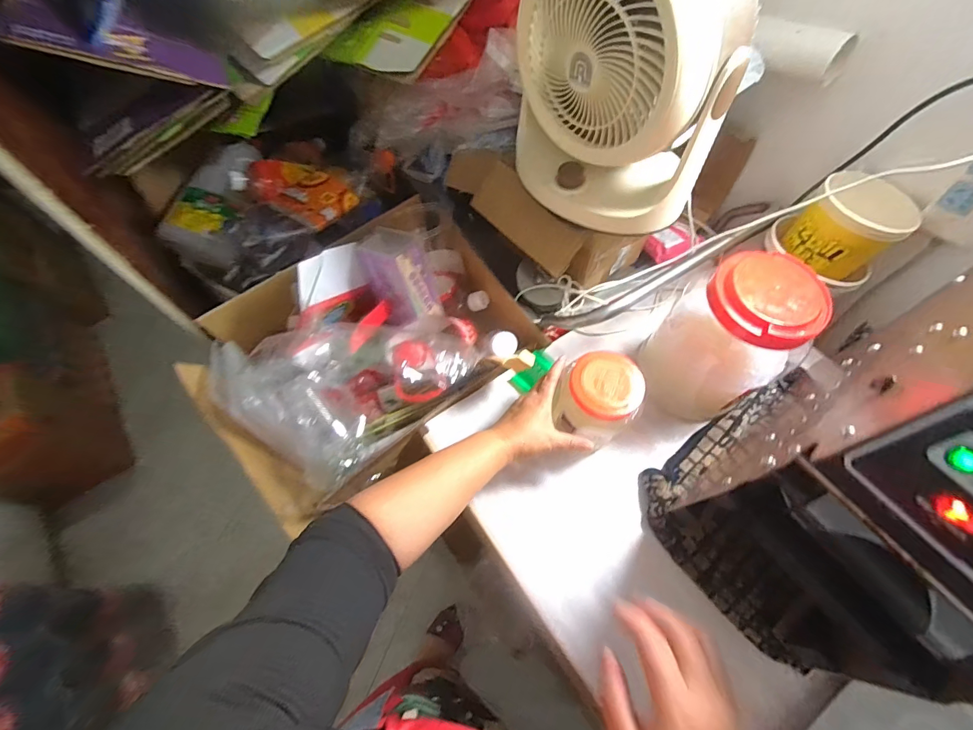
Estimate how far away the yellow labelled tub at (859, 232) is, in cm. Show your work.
Endpoints: (894, 185), (813, 270)
Physical span: about 16.1 cm
Span in the image = sqrt((894 - 813)^2 + (270 - 185)^2) = 117 px
Focal length: about 410 px
Distance from the camera = focal length * physical span / span in the image = 410 * 16.1 / 117 = 56.4 cm
